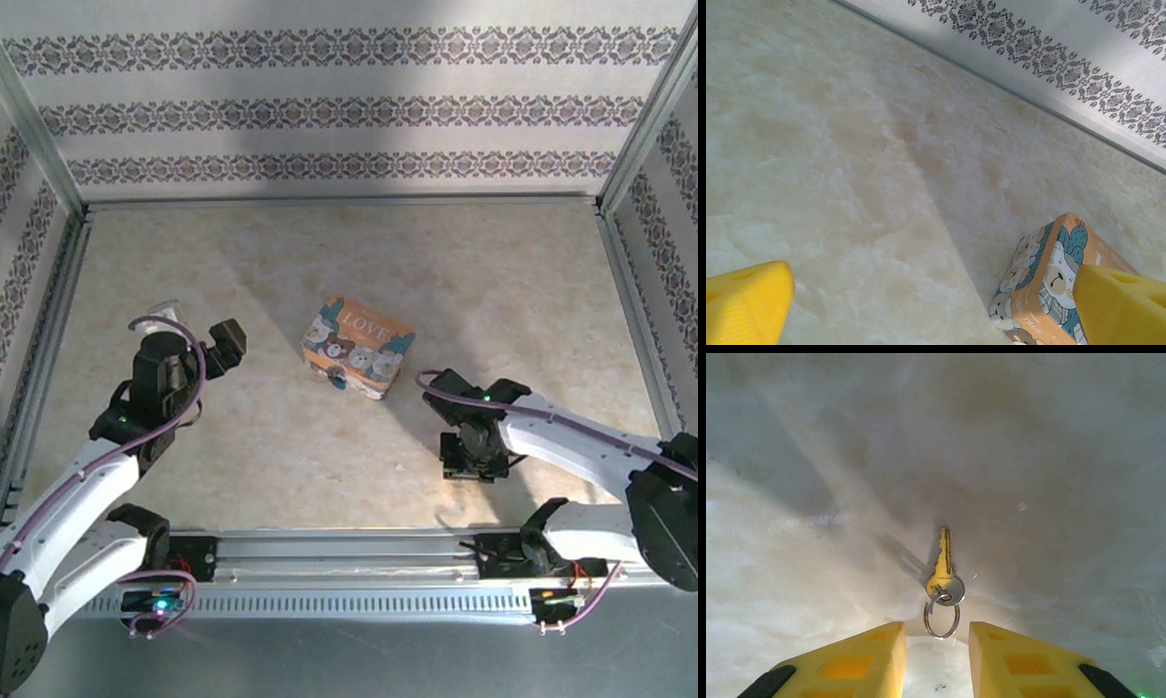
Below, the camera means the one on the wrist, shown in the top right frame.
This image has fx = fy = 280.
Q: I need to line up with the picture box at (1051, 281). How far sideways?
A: 4.0in right
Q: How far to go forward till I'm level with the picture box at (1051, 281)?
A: ~4.3in
